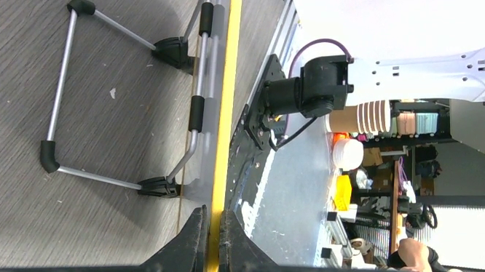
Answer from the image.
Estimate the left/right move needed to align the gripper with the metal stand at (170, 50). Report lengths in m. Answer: 0.049 meters to the left
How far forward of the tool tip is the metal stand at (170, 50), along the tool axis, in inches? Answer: Roughly 9.9 inches
